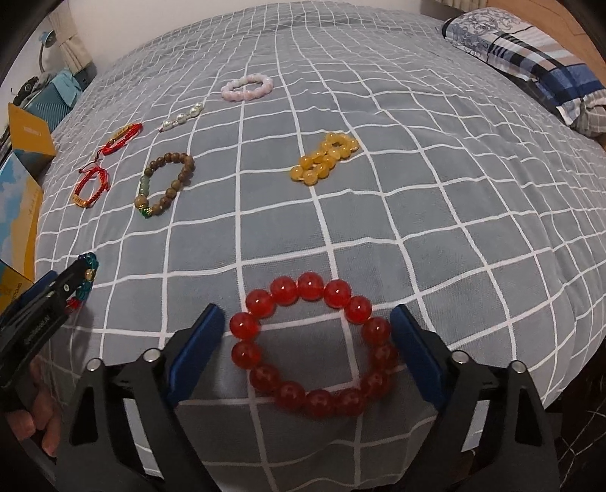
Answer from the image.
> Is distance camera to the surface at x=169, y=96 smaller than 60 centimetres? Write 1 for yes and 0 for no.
1
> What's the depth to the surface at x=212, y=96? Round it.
It's about 23 centimetres away.
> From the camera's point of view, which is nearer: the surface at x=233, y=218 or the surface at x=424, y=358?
The surface at x=424, y=358, it seems.
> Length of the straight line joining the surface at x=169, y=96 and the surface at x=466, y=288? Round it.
Somewhere around 42 centimetres.
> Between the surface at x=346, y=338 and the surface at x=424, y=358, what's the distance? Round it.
approx 4 centimetres
